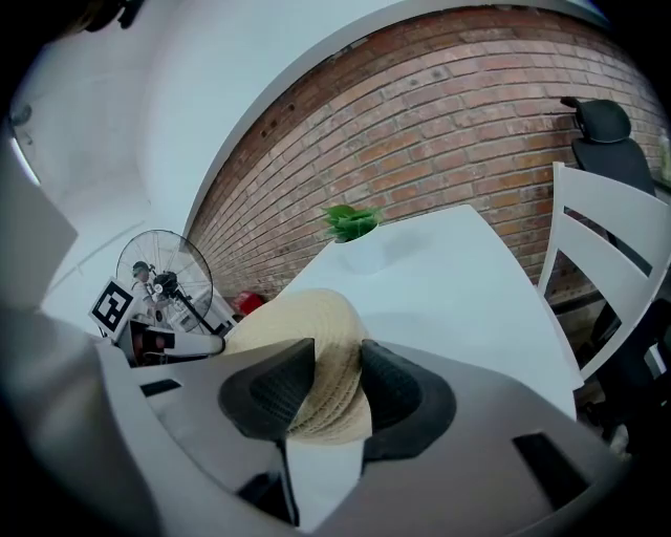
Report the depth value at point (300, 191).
I'd estimate 702 mm.
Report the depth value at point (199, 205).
I'd estimate 1024 mm.
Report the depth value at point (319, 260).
I'd estimate 612 mm.
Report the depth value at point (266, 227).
I'd estimate 916 mm.
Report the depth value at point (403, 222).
I'd estimate 549 mm.
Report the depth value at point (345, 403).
I'd estimate 89 mm.
